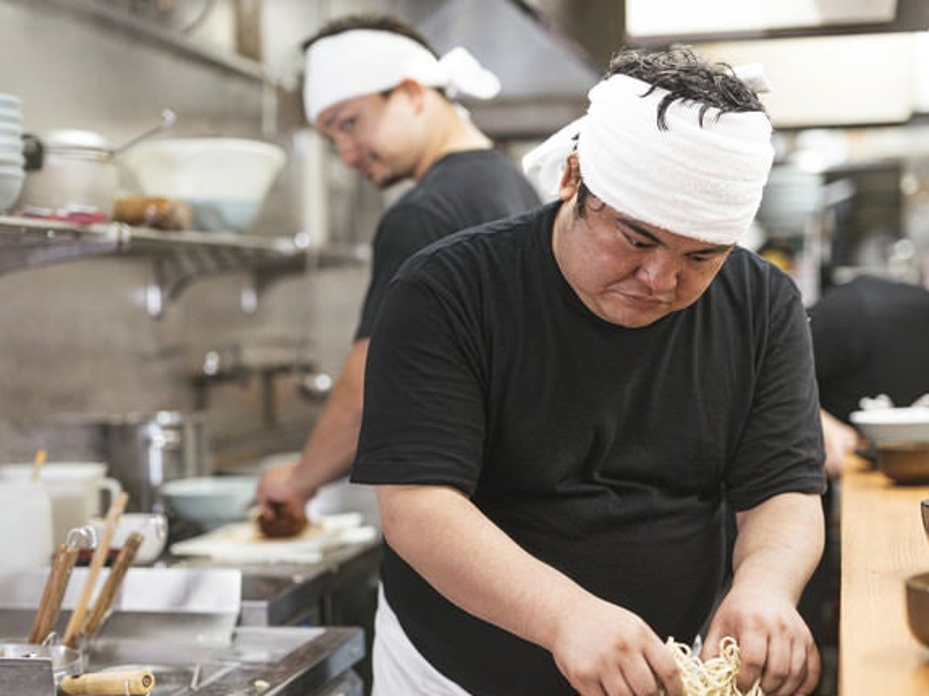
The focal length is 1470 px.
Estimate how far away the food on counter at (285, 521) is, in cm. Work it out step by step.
Endpoints: (255, 521), (308, 521)
True span: about 12.0 cm
Span in the image = 308 - 255 = 53 px
Distance = focal length * true span / span in the image = 1470 * 12.0 / 53 = 332.8 cm
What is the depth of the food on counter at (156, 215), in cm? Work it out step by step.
Endpoints: (113, 207), (191, 217)
True span: about 16.7 cm
Span in the image = sqrt((191 - 113)^2 + (217 - 207)^2) = 79 px
Distance = focal length * true span / span in the image = 1470 * 16.7 / 79 = 310.7 cm
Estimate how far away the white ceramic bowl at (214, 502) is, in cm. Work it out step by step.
Endpoints: (160, 494), (256, 492)
True span: about 22.8 cm
Span in the image = sqrt((256 - 160)^2 + (494 - 492)^2) = 96 px
Distance = focal length * true span / span in the image = 1470 * 22.8 / 96 = 349.1 cm
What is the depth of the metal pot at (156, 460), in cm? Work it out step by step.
Endpoints: (106, 460), (210, 460)
True span: about 24.2 cm
Span in the image = 210 - 106 = 104 px
Distance = focal length * true span / span in the image = 1470 * 24.2 / 104 = 342.1 cm
